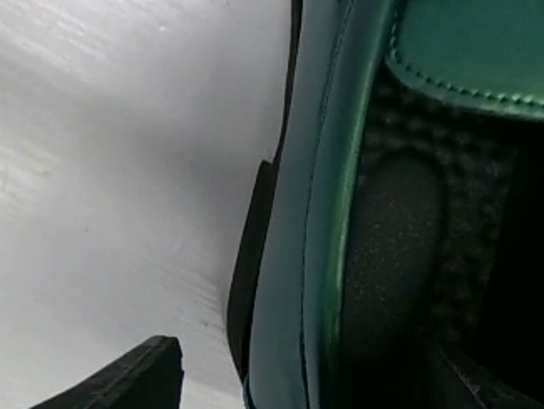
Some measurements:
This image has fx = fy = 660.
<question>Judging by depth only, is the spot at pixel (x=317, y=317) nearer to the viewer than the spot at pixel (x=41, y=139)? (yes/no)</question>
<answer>yes</answer>
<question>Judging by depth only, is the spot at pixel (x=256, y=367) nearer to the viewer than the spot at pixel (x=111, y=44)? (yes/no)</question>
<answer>yes</answer>
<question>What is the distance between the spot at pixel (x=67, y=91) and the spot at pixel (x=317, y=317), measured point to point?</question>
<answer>about 11.3 cm</answer>
